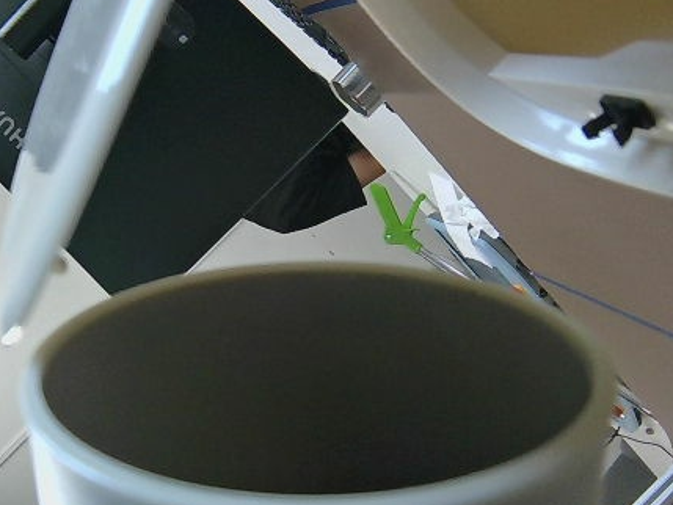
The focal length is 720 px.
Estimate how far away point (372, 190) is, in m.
1.485
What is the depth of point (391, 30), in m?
0.195
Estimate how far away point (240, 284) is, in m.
0.143
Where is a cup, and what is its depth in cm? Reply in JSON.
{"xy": [294, 446], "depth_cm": 15.3}
